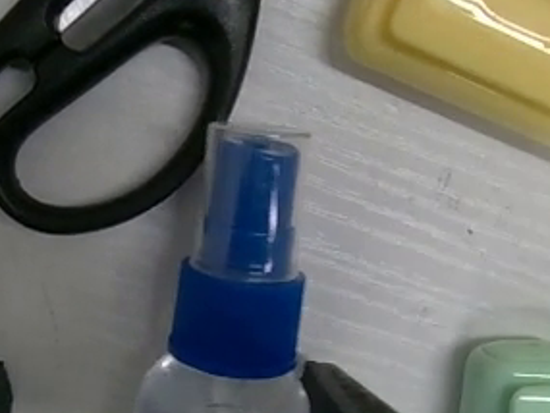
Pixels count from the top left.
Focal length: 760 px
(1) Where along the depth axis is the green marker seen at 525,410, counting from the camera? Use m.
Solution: 0.146 metres
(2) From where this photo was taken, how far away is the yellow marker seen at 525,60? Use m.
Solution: 0.132 metres
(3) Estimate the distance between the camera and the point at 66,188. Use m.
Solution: 0.138 metres
